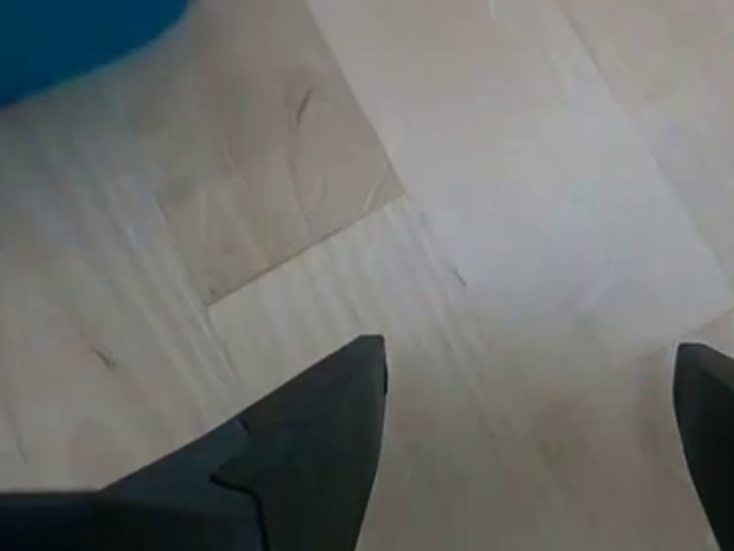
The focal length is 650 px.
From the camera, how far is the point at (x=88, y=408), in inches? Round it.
approximately 6 in
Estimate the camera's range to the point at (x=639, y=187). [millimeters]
approximately 119 mm
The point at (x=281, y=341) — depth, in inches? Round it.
approximately 5 in
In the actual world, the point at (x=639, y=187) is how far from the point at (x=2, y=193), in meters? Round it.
approximately 0.14 m
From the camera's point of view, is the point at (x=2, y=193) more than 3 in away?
yes
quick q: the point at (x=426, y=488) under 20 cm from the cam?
yes
